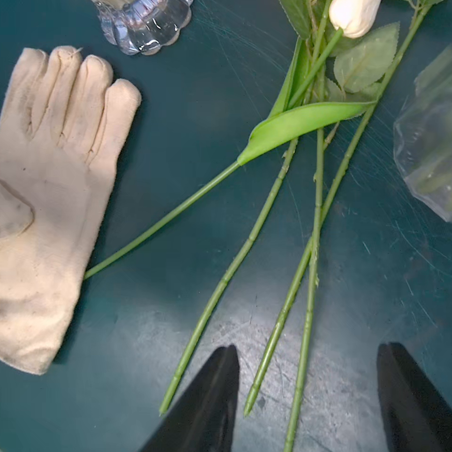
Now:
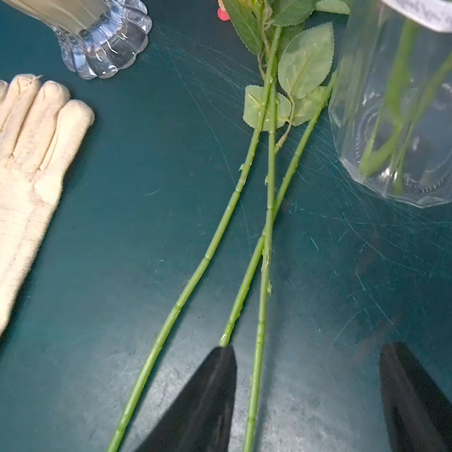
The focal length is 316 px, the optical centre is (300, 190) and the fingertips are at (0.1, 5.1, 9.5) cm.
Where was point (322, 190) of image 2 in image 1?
[375, 196]
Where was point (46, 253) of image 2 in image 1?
[107, 234]
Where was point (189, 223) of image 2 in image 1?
[244, 218]
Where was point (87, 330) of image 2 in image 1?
[153, 308]
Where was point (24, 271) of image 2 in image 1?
[89, 250]
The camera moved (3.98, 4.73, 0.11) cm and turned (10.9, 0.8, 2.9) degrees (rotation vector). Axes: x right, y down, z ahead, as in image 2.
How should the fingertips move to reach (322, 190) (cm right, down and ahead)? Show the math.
Same point in image 1: (375, 196)
Lens distortion: small
With the camera's turn undone = (375, 196) rotated by (-10.9, -0.8, -2.9) degrees = (374, 253)
Disparity in y = 253 − 190 = 63 px
Pixels from centre = 253 − 190 = 63 px
Depth = (focal length × move down − pixels from centre × move ahead) / disparity = (316 × 4.73 − 63 × 0.11) / 63 = (1494.68 − 6.93) / 63 = 1487.75 / 63 = 23.6 cm
Right of the camera = (x − centre x) × depth / focal length = (322 − 300) × 23.6 / 316 = 1.6 cm
Down from the camera = (y − centre y) × depth / focal length = (190 − 190) × 23.6 / 316 = 0.0 cm
From the fingertips = (right, down, depth) − fingertips = (1.6, 0.0, 23.6) − (0.1, 5.1, 9.5) = (1.5, -5.1, 14.1) cm
If I closed now, would that point be between the fingertips? no
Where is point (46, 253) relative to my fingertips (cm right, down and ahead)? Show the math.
Same point in image 1: (107, 234)
Lens distortion: small
With the camera's turn undone = (107, 234) rotated by (-10.9, -0.8, -2.9) degrees = (95, 309)
Disparity in y = 309 − 253 = 56 px
Pixels from centre = 309 − 190 = 119 px
Depth = (focal length × move down − pixels from centre × move ahead) / disparity = (316 × 4.73 − 119 × 0.11) / 56 = (1494.68 − 13.09) / 56 = 1481.59 / 56 = 26.5 cm
Right of the camera ≈ -21.4 cm
Down from the camera ≈ 5.0 cm
From the fingertips = (right, down, depth) − fingertips = (-21.4, 5.0, 26.5) − (0.1, 5.1, 9.5) = (-21.5, -0.1, 17.0) cm
If I closed now, would that point be between the fingertips? no
